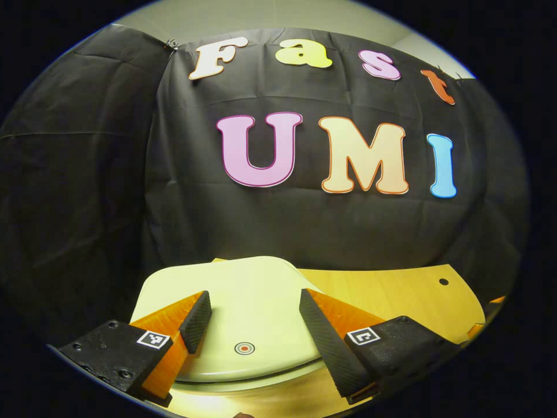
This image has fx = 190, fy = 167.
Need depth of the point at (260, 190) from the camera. 634 millimeters
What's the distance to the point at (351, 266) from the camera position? 678 millimeters
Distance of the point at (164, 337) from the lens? 57 millimeters
